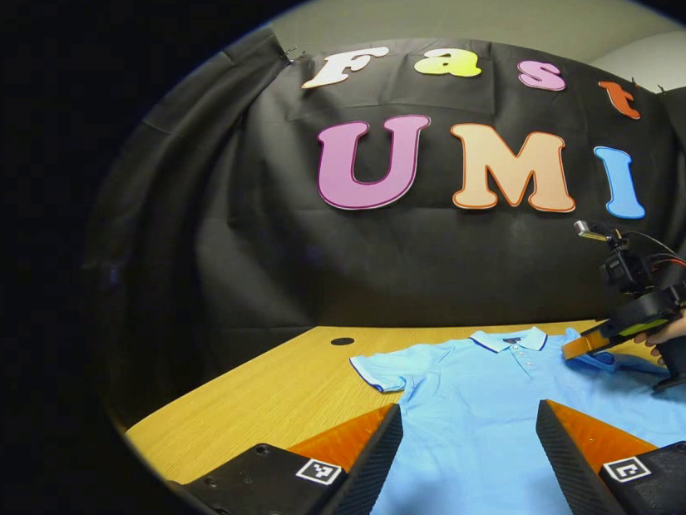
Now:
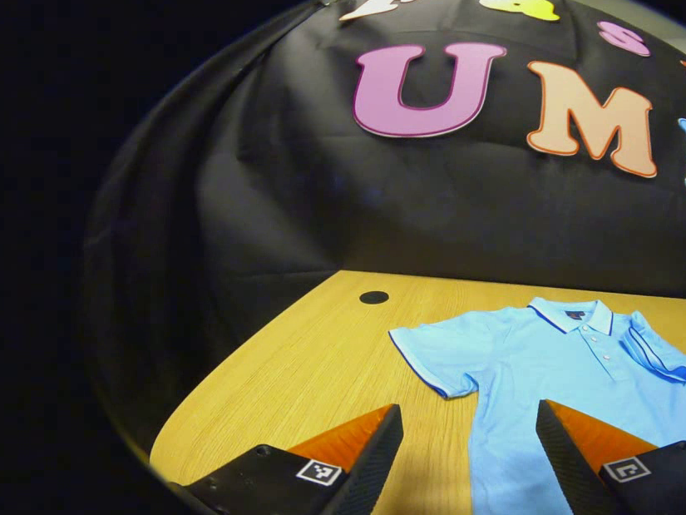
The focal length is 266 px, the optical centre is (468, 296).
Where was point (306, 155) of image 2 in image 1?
[284, 226]
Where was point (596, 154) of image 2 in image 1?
[514, 201]
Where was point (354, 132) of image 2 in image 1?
[320, 206]
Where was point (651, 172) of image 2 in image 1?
[569, 207]
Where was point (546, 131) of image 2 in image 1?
[468, 190]
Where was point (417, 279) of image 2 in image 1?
[379, 329]
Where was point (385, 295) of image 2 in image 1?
[351, 340]
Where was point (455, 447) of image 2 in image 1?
hidden
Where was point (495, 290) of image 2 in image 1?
[444, 331]
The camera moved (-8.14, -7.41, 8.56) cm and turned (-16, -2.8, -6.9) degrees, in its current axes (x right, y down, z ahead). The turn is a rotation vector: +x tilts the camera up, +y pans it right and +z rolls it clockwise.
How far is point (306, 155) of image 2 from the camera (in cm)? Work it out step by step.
Same point in image 1: (284, 226)
Lens distortion: too large to triangulate
Depth by eye ≈ 42.5 cm
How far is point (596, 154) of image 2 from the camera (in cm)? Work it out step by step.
Same point in image 1: (514, 201)
Lens distortion: too large to triangulate
Depth by eye ≈ 43.8 cm
